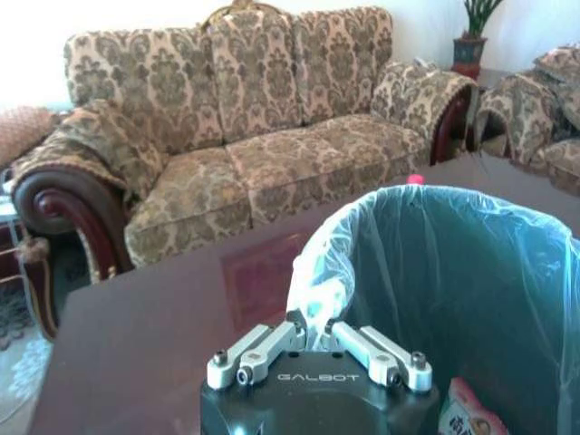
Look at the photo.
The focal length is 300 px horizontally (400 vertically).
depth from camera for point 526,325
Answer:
Around 26 centimetres.
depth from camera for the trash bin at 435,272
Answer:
Around 31 centimetres.
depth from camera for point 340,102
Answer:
Around 203 centimetres.
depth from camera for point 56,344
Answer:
Around 67 centimetres.
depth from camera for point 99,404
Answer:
Around 57 centimetres.
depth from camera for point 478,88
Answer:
Around 170 centimetres.
